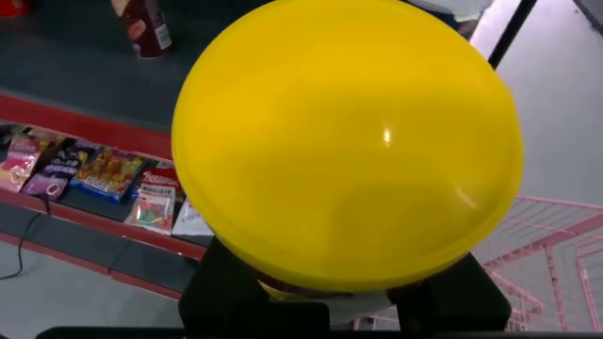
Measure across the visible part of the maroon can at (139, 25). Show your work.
Real span ~ 6.1 cm
Edges: (126, 31), (163, 16)
Span in the image = sqrt((163 - 126)**2 + (31 - 16)**2) = 40 px
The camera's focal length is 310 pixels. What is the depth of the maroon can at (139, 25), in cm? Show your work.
Distance from the camera = focal length * real span / span in the image = 310 * 6.1 / 40 = 47.3 cm
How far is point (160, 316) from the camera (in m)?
1.13
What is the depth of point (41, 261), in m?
1.24
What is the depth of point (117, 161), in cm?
87.2
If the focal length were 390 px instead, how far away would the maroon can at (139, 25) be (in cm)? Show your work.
Distance from the camera = focal length * real span / span in the image = 390 * 6.1 / 40 = 59.5 cm
